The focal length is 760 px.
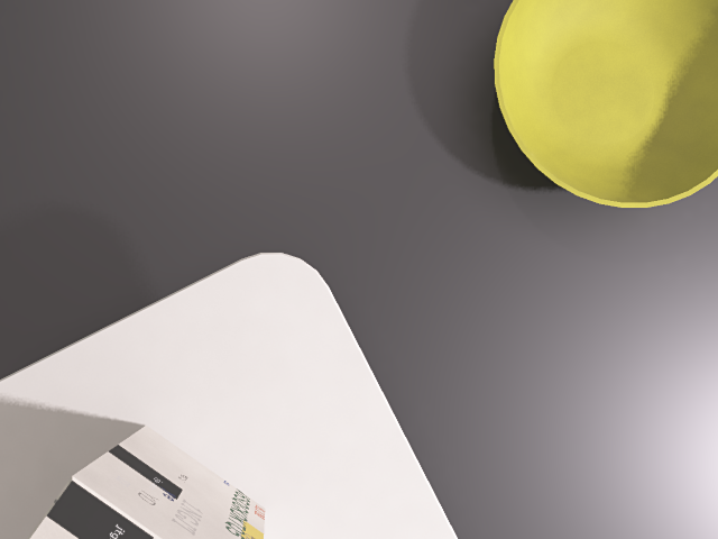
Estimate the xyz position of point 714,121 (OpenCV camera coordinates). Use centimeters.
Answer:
(22.6, -9.4, 49.6)

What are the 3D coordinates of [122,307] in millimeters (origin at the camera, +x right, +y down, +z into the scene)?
(-146, 23, 466)

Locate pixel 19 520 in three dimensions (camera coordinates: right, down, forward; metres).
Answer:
(-0.164, 0.121, 0.363)

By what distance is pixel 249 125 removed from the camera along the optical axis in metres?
0.485

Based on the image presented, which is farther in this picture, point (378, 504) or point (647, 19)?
point (647, 19)

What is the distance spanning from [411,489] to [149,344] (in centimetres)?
15.0

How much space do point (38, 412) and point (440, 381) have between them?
0.238 meters

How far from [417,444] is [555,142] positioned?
213 mm

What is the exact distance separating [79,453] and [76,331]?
4.42 inches

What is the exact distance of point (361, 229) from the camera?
1.598 feet

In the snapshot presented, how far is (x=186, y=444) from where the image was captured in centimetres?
37.5

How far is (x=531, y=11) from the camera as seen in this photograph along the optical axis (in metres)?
0.488

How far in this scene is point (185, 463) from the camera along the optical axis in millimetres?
353

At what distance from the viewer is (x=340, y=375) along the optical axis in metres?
0.386

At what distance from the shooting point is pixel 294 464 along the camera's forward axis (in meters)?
0.380

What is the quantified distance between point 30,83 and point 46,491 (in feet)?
0.835

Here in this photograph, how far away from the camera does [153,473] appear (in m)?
0.300

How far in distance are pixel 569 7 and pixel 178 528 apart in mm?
407

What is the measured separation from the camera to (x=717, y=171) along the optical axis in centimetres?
47.4
